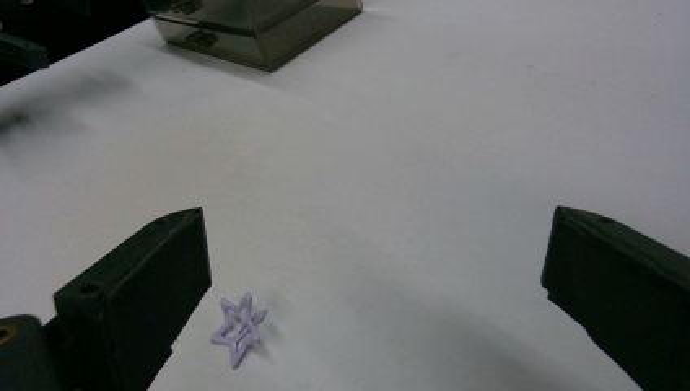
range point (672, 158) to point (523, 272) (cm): 9.7
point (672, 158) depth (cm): 16.4
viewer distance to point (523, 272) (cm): 14.3
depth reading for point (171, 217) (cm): 8.3
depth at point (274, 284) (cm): 16.6
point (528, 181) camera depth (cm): 17.4
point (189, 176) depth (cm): 24.1
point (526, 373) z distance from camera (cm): 11.8
